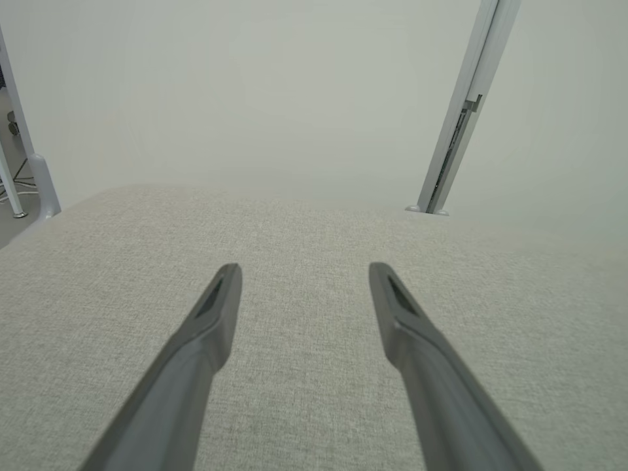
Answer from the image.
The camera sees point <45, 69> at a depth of 70.3 cm.
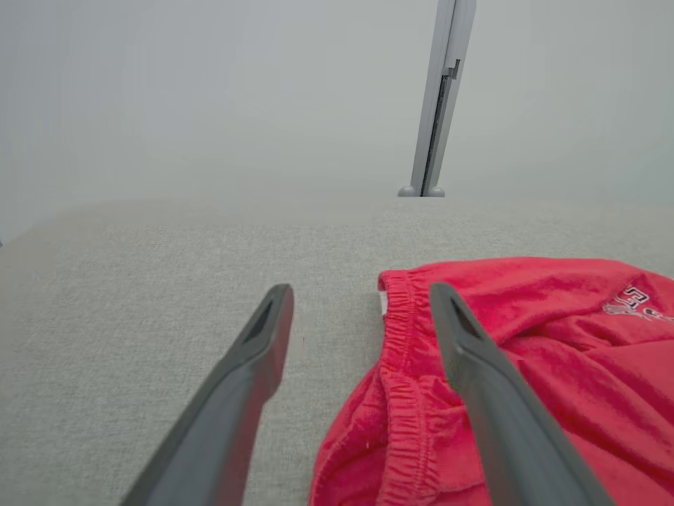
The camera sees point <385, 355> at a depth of 19.5 cm.
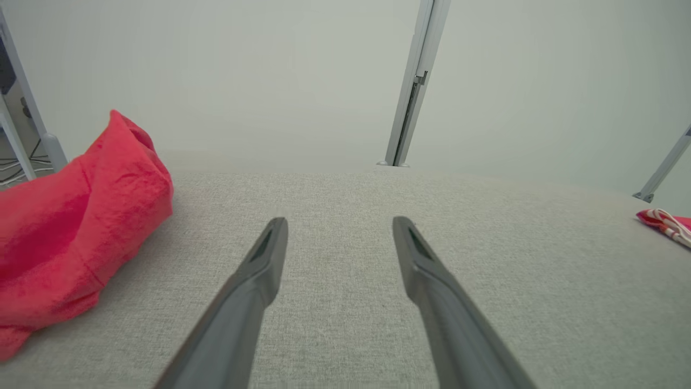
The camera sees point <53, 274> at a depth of 15.2 cm.
